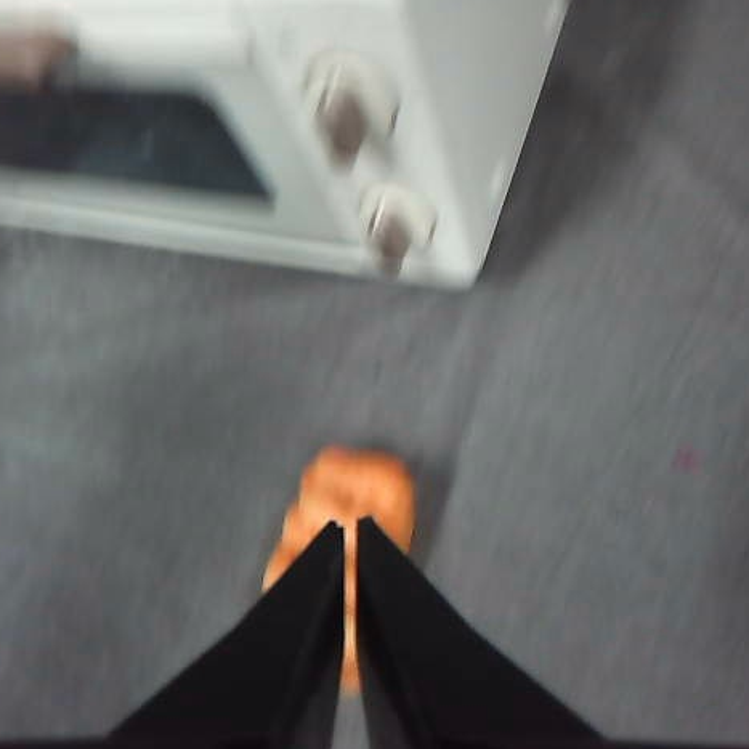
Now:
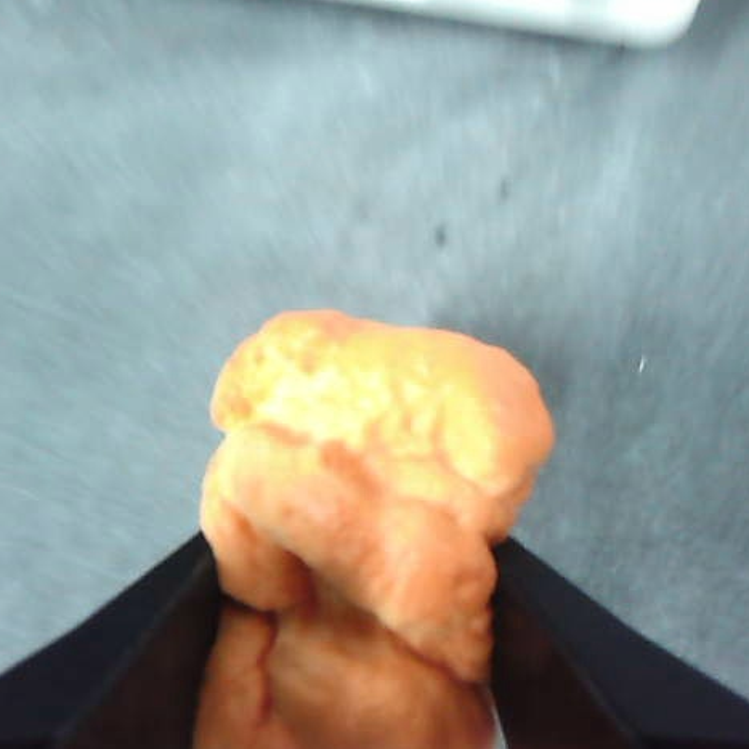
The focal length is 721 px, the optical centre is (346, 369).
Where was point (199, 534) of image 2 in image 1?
on the gripper
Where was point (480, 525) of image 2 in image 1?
moved
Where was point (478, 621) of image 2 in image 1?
moved
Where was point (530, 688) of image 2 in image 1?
on the gripper
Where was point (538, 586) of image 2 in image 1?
on the gripper
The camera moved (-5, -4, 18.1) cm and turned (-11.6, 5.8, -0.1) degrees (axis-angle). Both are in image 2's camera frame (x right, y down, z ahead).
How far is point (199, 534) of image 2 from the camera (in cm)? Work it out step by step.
Match in image 1: it moves with the camera, so can't triangulate
Depth by eye ≈ 11.3 cm
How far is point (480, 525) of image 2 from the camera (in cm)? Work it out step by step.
Match in image 1: it moved, so can't triangulate
Depth by eye ≈ 9.2 cm
